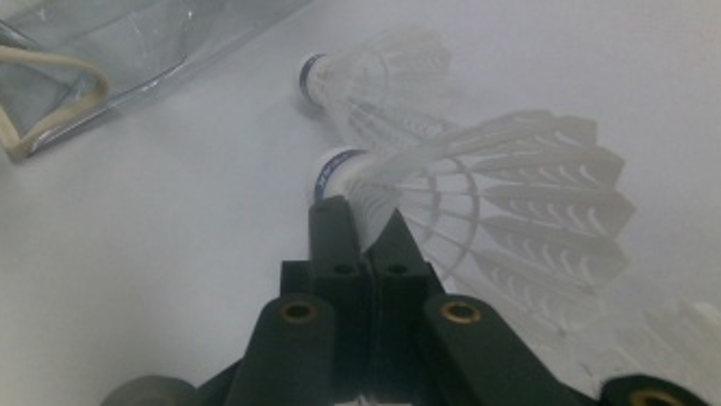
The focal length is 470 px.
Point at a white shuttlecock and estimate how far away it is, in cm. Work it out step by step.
Position in the image: (376, 85)
Endpoints: (325, 112), (448, 74)
Size in pixels = sqrt((448 - 325)**2 + (112 - 74)**2) = 129 px
True size ~ 6.4 cm
Depth = focal length * true size / size in pixels = 470 * 6.4 / 129 = 23.3 cm
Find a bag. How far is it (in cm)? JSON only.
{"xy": [124, 16], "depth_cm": 35.7}
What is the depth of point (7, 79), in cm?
31.9
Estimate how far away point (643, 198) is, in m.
0.186
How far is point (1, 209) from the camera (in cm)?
25.0
